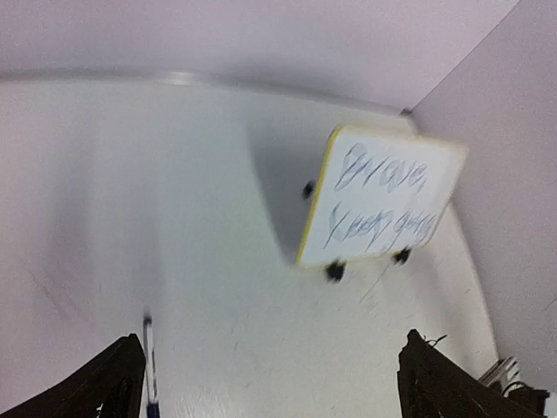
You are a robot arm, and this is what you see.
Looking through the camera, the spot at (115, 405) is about eight centimetres away.
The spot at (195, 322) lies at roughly thirty-five centimetres from the camera.
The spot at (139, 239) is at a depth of thirty-seven centimetres.
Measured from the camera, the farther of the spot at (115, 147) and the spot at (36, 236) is the spot at (115, 147).
